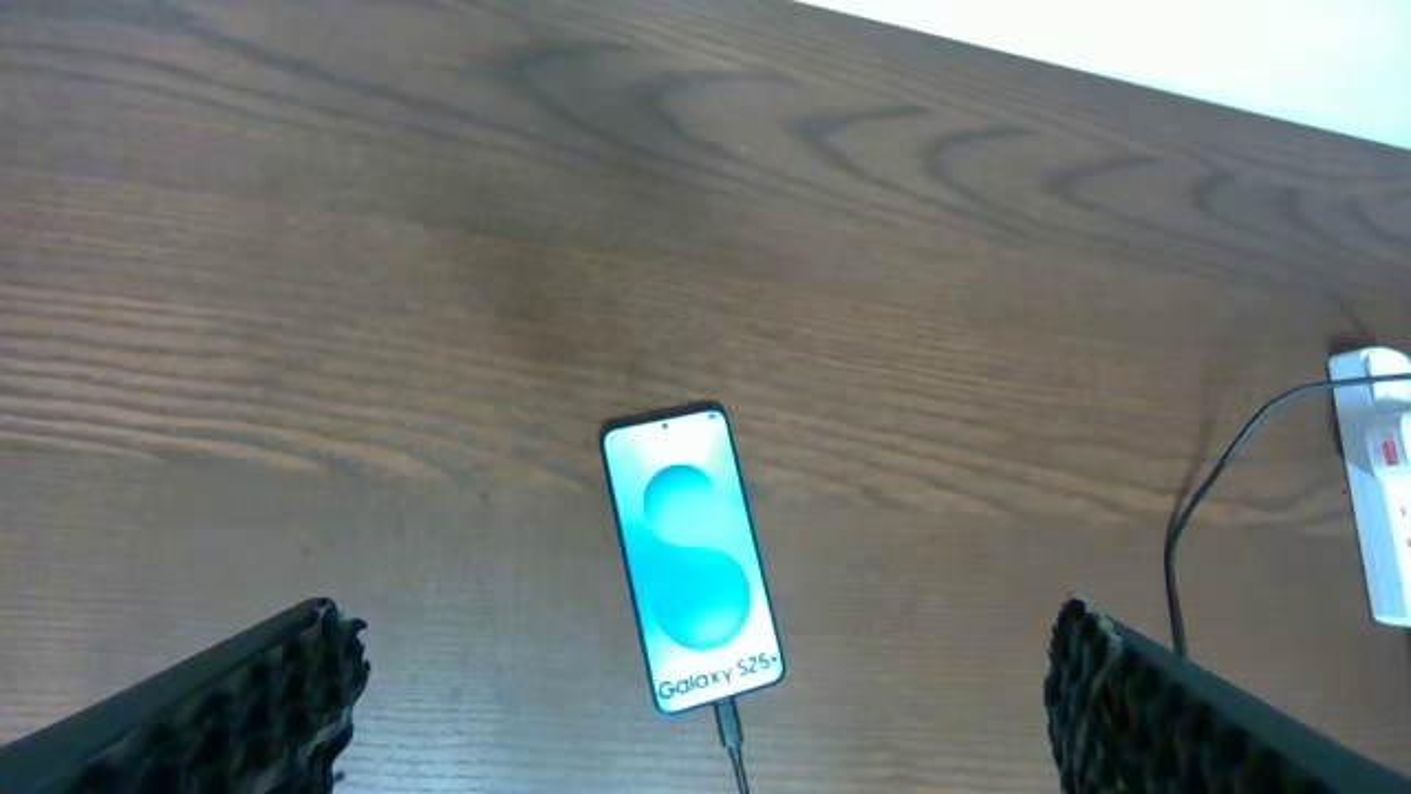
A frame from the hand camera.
In a top-to-bottom list of what's in the photo, would the phone be placed after the white adapter? Answer: yes
To drag a cursor across this photo from the phone to the white adapter, which way would you move the mouse, right or left? Answer: right
If a caption for this image read 'the white adapter is on the left, the phone is on the right', would the caption contain an error? Answer: yes
